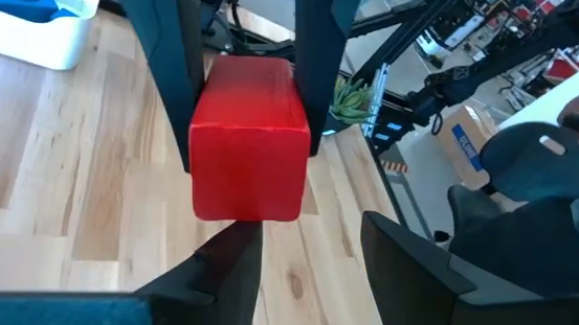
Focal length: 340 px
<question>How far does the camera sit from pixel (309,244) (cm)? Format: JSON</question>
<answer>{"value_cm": 45.5}</answer>
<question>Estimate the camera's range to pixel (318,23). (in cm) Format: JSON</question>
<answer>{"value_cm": 9.1}</answer>
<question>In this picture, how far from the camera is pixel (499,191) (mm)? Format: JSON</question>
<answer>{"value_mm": 1345}</answer>
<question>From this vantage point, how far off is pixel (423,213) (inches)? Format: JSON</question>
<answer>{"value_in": 97.1}</answer>
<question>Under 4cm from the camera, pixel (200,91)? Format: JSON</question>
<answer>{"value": false}</answer>
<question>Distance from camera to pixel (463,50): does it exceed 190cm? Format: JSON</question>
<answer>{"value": true}</answer>
